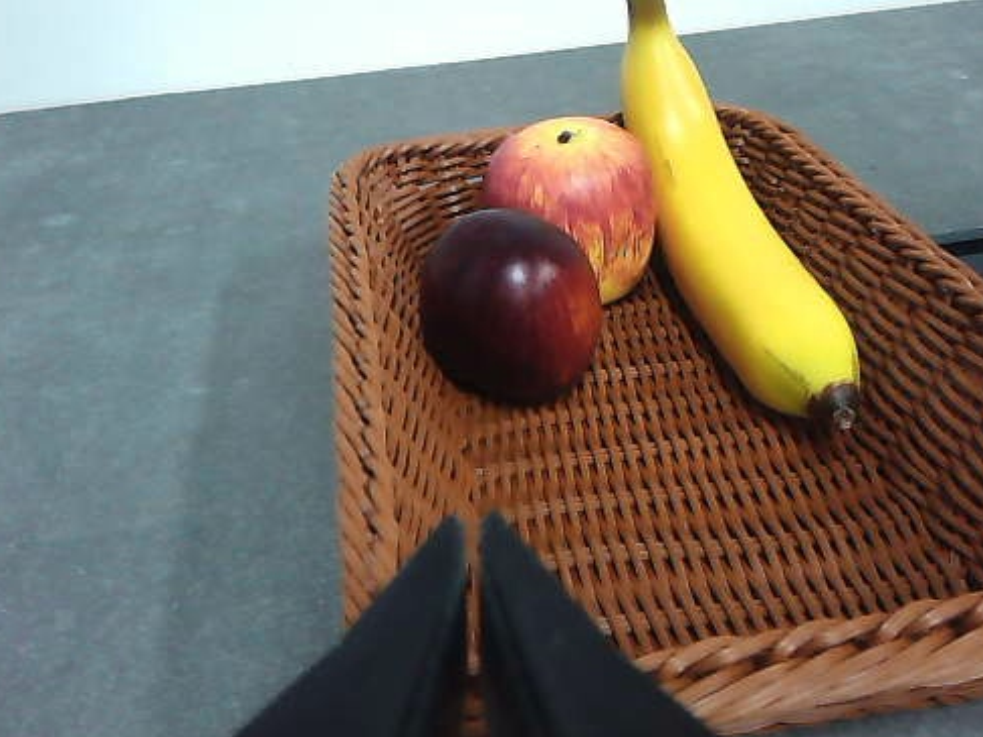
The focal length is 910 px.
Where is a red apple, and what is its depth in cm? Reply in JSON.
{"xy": [574, 196], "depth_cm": 33.9}
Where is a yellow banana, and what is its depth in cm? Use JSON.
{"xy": [721, 231], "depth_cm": 33.4}
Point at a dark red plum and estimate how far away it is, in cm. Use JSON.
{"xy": [511, 303], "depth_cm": 29.7}
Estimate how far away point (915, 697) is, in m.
0.221
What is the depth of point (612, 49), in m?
0.698
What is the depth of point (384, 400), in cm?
25.2
